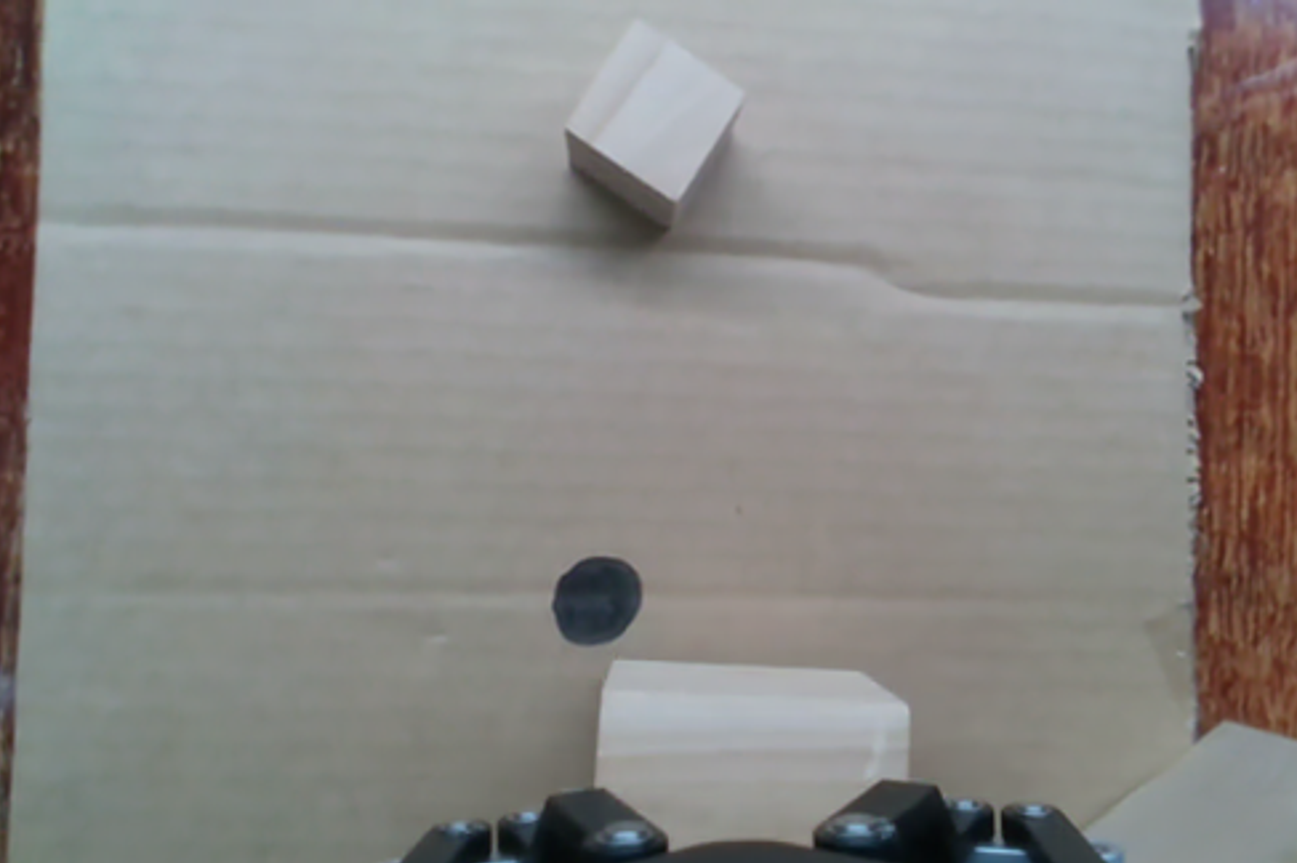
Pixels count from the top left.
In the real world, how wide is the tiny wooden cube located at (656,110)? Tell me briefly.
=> 0.031 meters or so.
